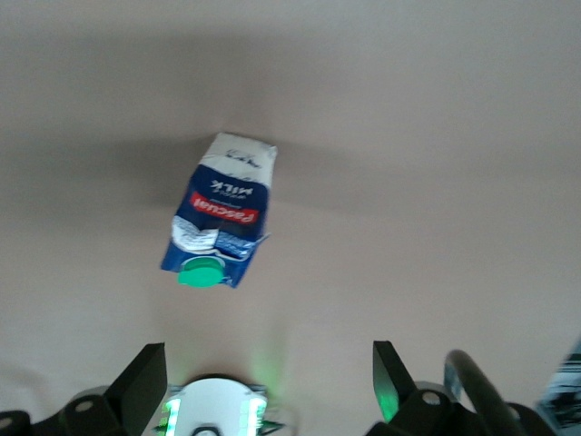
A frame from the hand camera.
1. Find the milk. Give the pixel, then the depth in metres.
(221, 210), 0.29 m
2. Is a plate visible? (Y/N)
N
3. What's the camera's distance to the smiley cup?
not in frame
